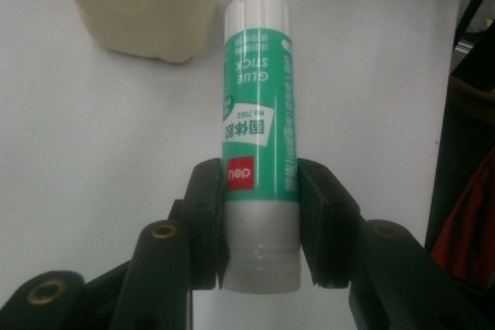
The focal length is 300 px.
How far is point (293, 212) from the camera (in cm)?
8.1
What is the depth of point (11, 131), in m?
0.181
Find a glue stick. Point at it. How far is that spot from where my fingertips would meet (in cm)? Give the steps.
Where the fingertips would meet: pixel (255, 185), depth ~ 11.4 cm
Glue stick: pixel (259, 154), depth ~ 8.3 cm
Forward = object depth - fingertip depth = 8.3 - 11.4 = -3.1 cm
Right of the fingertips ~ -0.1 cm
Down from the fingertips ~ -1.0 cm
Distance = sqrt(forward**2 + right**2 + down**2) = sqrt((-3.1)**2 + (-0.1)**2 + (-1.0)**2) = 3.3 cm
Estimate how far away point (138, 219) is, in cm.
17.1
